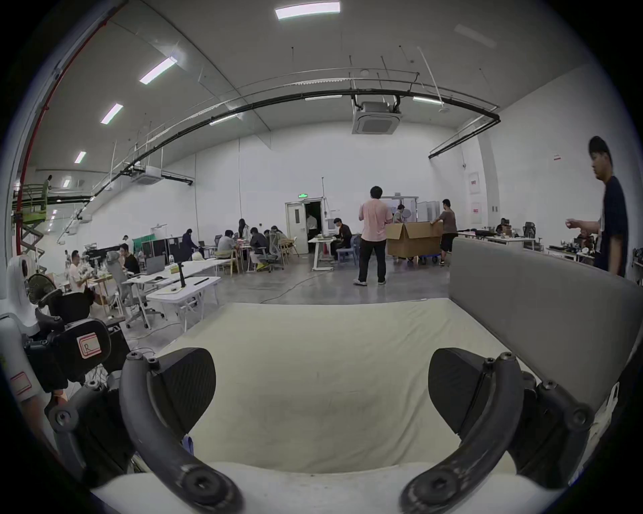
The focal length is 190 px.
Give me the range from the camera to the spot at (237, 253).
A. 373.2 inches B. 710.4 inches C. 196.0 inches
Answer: C. 196.0 inches
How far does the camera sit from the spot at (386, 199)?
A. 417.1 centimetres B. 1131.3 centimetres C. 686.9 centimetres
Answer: C. 686.9 centimetres
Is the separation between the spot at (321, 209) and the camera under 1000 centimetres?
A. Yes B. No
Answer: A. Yes
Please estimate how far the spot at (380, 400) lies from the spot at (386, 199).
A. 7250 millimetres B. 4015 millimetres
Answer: A. 7250 millimetres
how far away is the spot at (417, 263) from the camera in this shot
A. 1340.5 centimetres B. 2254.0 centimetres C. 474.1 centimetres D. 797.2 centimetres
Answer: C. 474.1 centimetres
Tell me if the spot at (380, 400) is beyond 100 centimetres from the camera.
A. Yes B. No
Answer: B. No
